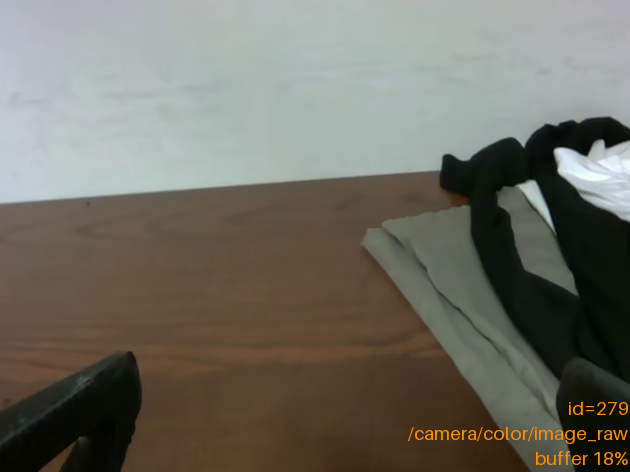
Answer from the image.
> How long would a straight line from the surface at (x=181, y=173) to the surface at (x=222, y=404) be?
Around 0.407 m
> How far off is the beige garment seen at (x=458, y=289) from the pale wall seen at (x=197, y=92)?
Around 0.416 m
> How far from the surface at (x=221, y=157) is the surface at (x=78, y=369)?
Around 0.343 m
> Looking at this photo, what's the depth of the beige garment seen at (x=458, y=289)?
Around 0.352 m
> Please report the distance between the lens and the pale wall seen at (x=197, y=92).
Around 0.564 m
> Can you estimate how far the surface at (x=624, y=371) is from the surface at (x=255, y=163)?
Around 0.491 m
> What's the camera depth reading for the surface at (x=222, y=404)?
Around 0.299 m
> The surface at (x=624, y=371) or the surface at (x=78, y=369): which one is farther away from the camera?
The surface at (x=78, y=369)
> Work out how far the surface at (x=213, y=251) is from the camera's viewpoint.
Around 0.476 m
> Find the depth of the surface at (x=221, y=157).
Around 0.609 m
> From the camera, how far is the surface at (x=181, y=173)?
Around 0.627 m
